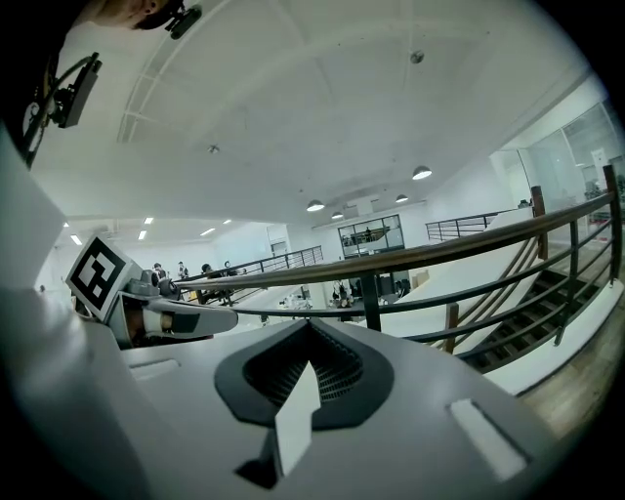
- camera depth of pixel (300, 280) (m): 0.66
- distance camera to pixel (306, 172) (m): 4.04
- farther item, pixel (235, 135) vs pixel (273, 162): pixel (273, 162)
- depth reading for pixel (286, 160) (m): 3.35
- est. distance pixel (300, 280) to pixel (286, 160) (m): 3.61
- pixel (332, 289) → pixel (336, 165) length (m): 6.56
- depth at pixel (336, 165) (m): 4.07
